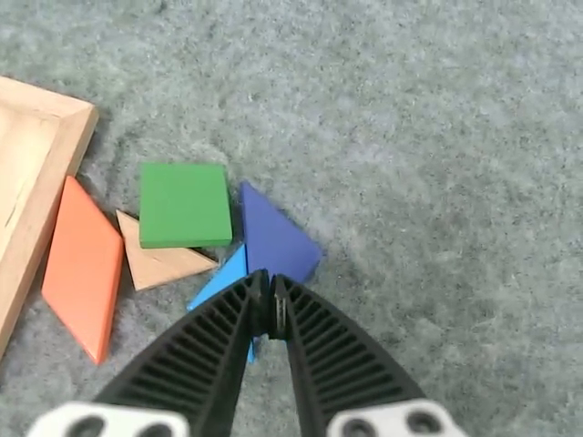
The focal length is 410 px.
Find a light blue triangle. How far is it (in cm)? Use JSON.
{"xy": [233, 270], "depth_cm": 16.8}
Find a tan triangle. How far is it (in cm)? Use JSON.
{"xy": [155, 268], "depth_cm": 16.4}
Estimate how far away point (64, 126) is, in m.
0.170
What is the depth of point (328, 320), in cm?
10.7
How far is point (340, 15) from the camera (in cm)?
22.0
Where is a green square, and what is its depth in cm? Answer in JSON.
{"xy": [185, 209], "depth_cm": 16.6}
